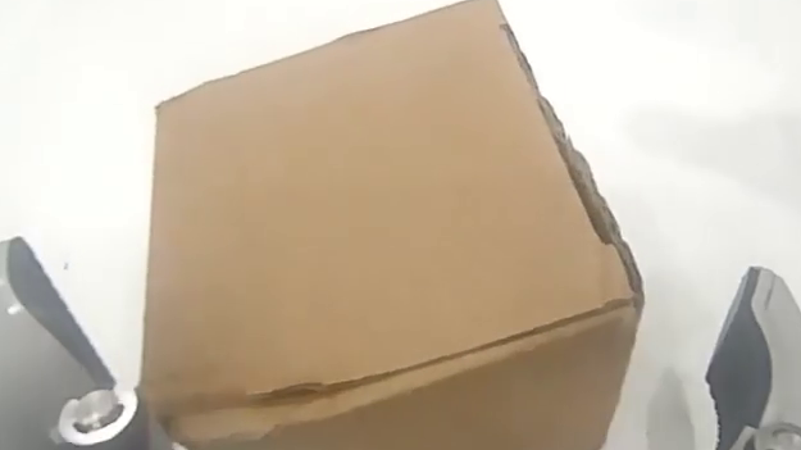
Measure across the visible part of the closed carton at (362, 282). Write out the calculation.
Real size ≈ 8.1 cm
Endpoints: (143, 358), (603, 200)
Size in pixels = √((603 − 143)² + (358 − 200)²) = 486 px
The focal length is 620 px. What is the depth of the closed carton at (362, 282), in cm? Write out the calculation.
Depth = focal length × real size / size in pixels = 620 × 8.1 / 486 = 10.3 cm
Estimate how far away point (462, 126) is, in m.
0.116
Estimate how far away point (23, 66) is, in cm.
29.3
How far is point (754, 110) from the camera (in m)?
0.214
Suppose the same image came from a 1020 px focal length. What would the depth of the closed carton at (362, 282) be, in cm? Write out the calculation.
Depth = focal length × real size / size in pixels = 1020 × 8.1 / 486 = 17.0 cm
